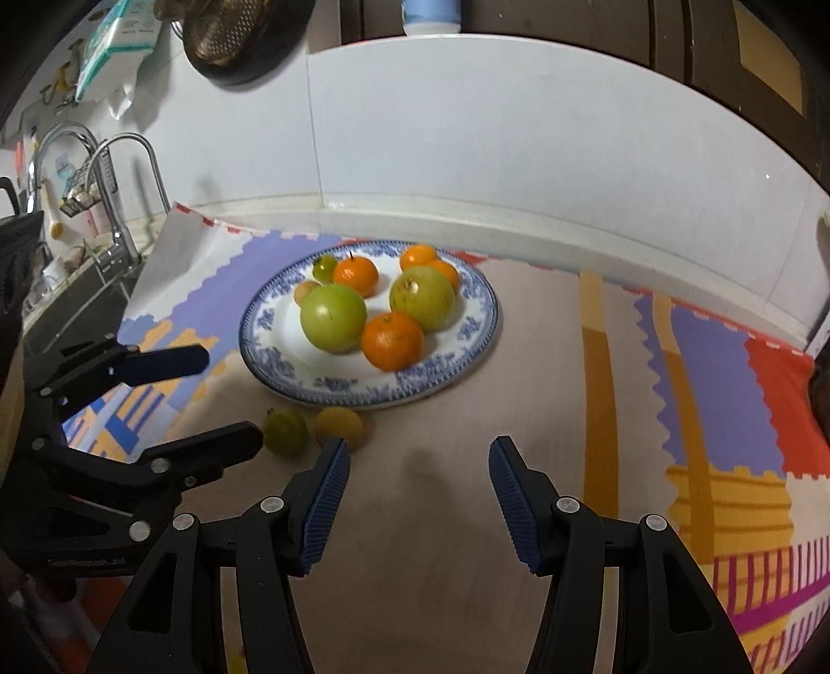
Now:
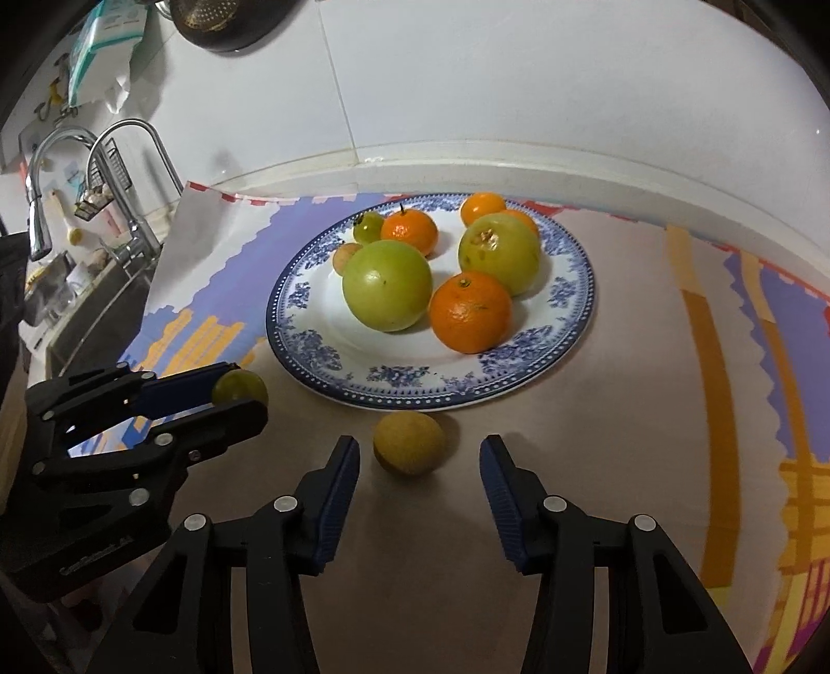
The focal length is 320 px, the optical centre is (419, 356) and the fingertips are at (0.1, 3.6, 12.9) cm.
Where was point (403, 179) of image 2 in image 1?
[359, 225]
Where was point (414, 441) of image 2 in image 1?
[341, 428]
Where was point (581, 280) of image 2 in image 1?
[487, 319]
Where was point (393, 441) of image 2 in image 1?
[327, 427]
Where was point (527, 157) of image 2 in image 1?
[464, 214]
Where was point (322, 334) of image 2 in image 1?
[281, 351]
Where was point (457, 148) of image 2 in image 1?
[407, 203]
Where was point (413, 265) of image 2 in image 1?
[353, 304]
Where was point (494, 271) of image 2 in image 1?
[412, 311]
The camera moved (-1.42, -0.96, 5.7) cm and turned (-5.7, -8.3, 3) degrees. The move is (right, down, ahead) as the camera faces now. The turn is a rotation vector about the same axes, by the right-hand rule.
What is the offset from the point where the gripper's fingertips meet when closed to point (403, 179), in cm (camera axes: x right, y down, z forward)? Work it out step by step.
In image 1: (359, 225)
Lens distortion: too large to triangulate
Depth by eye ~ 28.7 cm
Right of the camera ~ -1.6 cm
Down from the camera ~ -17.8 cm
From the fingertips = (right, down, depth) - fingertips = (-1.6, -17.8, 28.7) - (0.1, 3.6, 12.9) = (-1.7, -21.4, 15.8) cm
Would closing now pinch that exact spot? no
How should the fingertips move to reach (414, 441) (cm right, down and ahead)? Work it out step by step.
In image 1: (341, 428)
Lens distortion: small
Corrected for the turn = (341, 428) rotated by (5.7, 8.3, -3) degrees = (393, 396)
Shift in y = 396 - 441 = -45 px
Pixels from centre = 396 - 356 = 40 px
Depth = (focal length * move down - pixels from centre * move ahead) / shift = (320 * (-0.96) - 40 * 5.7) / (-45) = (-307.2 - 228) / (-45) = -535.2 / (-45) = 11.9 cm
Right of the camera = (x - centre x) * depth / focal length = (414 - 419) * 11.9 / 320 = -0.2 cm
Down from the camera = (y - centre y) * depth / focal length = (441 - 356) * 11.9 / 320 = 3.2 cm
From the fingertips = (right, down, depth) - fingertips = (-0.2, 3.2, 11.9) - (0.1, 3.6, 12.9) = (-0.3, -0.4, -1.0) cm
Would closing now pinch that exact spot? yes
